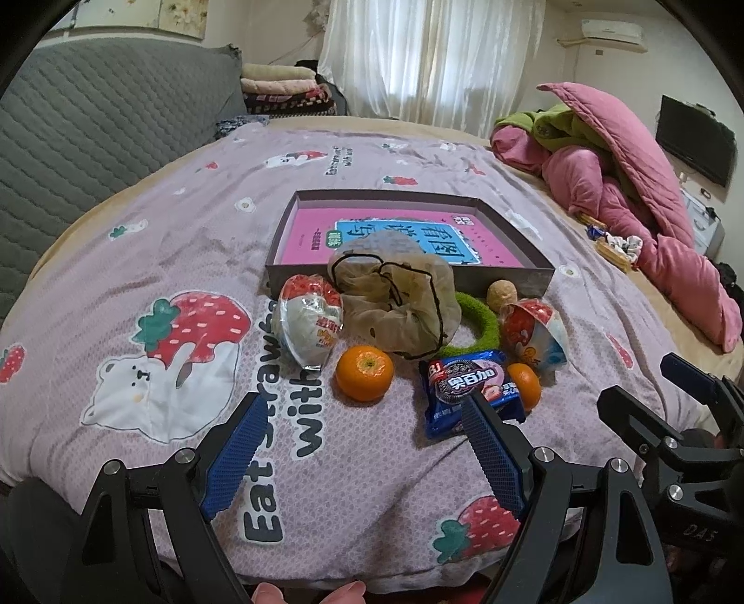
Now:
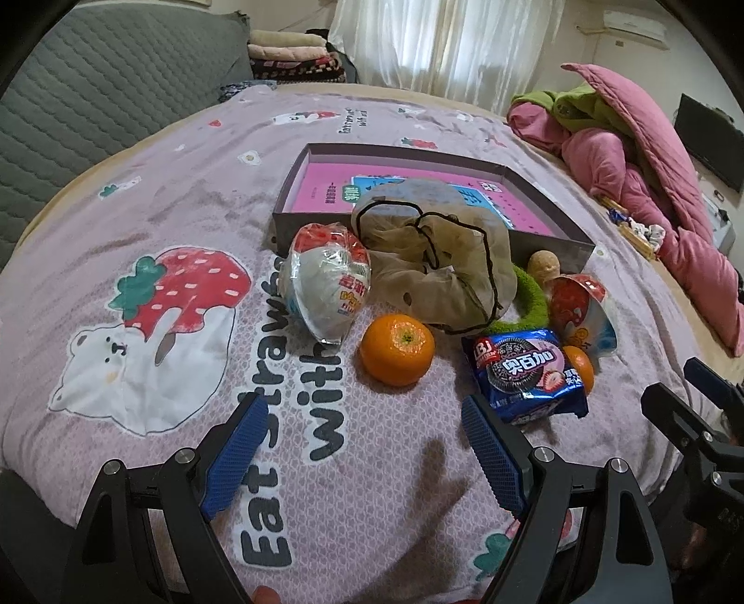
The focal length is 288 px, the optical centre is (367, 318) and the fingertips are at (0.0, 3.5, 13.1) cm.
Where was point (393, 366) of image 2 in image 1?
[359, 386]
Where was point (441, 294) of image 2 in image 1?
[400, 328]
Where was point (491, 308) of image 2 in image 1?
[438, 337]
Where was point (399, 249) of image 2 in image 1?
[367, 292]
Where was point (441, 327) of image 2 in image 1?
[402, 354]
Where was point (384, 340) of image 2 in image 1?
[352, 366]
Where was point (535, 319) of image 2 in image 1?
[485, 343]
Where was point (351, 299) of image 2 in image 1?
[326, 335]
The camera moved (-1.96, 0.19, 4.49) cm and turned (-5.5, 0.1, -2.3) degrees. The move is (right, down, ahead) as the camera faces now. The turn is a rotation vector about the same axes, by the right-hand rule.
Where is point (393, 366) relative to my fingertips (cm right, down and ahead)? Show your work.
Match in image 1: (359, 386)
Lens distortion: small
Without the rotation = (359, 386) rotated by (5.5, -0.1, 2.3) degrees = (357, 357)
Disparity in x = 357 - 393 = -36 px
Pixels from centre = 357 - 367 = -10 px
Depth = (focal length * move right - pixels from centre * move ahead) / disparity = (288 * (-1.96) - (-10) * 4.49) / (-36) = (-564.48 - (-44.9)) / (-36) = -519.58 / (-36) = 14.4 cm
Right of the camera = (x - centre x) * depth / focal length = (393 - 367) * 14.4 / 288 = 1.3 cm
Down from the camera = (y - centre y) * depth / focal length = (366 - 318) * 14.4 / 288 = 2.4 cm
Offset = (right, down, depth) - fingertips = (1.3, 2.4, 14.4) - (0.0, 3.5, 13.1) = (1.3, -1.1, 1.3) cm
Between the fingers? no
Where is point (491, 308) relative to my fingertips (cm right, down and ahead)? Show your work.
Match in image 1: (438, 337)
Lens distortion: too large to triangulate
Depth by eye: about 14.8 cm
Right of the camera: about 6.8 cm
Down from the camera: about -0.5 cm
Offset = (right, down, depth) - fingertips = (6.8, -0.5, 14.8) - (0.0, 3.5, 13.1) = (6.8, -4.0, 1.7) cm
Between the fingers? no
